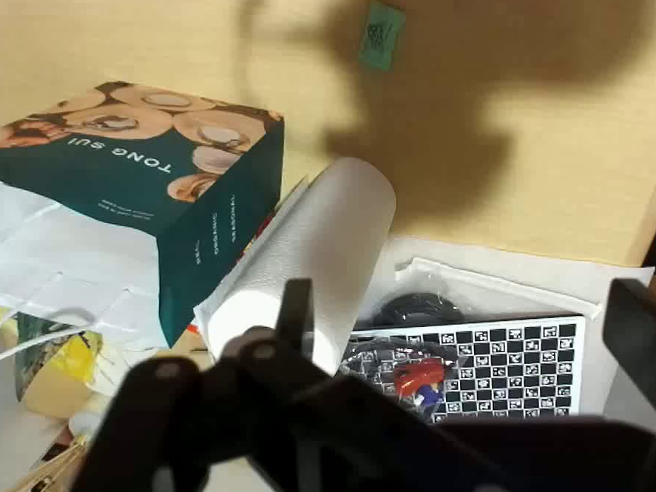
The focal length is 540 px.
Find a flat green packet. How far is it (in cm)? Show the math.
Position in the image: (381, 35)
Endpoints: (363, 30), (398, 41)
Apparent size = √((398 − 363)² + (41 − 30)²) = 37 px
Actual size ≈ 3.7 cm
Distance = focal length × actual size ÷ apparent size = 540 × 3.7 ÷ 37 = 54.0 cm
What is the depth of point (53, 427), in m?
0.809
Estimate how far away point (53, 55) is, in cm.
62.3
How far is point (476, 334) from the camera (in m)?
0.661
